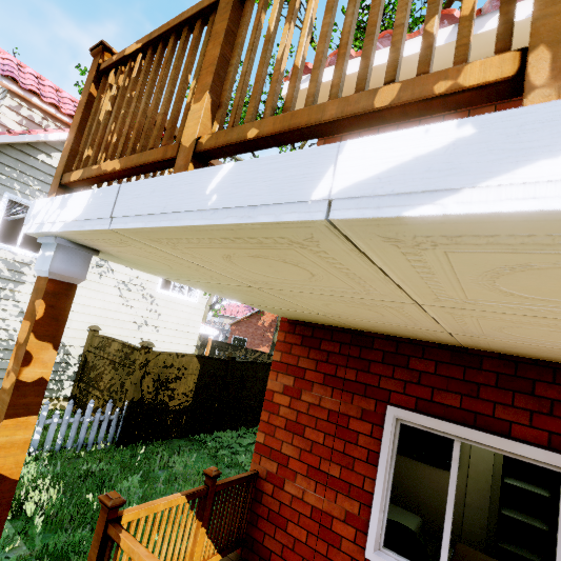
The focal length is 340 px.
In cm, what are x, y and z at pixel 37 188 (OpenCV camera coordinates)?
(-651, -244, 884)

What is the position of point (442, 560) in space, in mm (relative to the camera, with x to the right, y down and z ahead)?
(1379, 2390, 2883)

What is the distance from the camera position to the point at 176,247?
147 centimetres

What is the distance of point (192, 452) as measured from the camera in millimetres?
8588

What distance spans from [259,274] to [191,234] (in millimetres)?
551

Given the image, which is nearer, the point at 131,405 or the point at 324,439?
the point at 324,439

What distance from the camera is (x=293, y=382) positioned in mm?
4067

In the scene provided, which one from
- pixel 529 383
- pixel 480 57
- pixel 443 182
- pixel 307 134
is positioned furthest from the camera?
pixel 480 57

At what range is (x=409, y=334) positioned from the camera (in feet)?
10.0

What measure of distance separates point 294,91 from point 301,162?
37 cm

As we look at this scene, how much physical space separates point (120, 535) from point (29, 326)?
166cm

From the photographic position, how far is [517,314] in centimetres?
138

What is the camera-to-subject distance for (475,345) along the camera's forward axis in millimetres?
2880

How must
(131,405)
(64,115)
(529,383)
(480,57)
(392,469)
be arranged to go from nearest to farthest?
1. (529,383)
2. (392,469)
3. (480,57)
4. (131,405)
5. (64,115)

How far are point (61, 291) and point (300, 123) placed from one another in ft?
5.44

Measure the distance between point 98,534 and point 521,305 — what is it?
3.10m

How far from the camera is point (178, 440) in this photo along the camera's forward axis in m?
9.23

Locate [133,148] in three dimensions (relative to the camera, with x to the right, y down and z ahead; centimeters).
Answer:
(-72, -64, 163)

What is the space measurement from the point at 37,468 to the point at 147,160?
720 centimetres

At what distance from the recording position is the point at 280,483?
3.82m

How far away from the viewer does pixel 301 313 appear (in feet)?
10.6

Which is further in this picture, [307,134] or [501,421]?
[501,421]

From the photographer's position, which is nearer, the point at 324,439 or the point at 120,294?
the point at 324,439
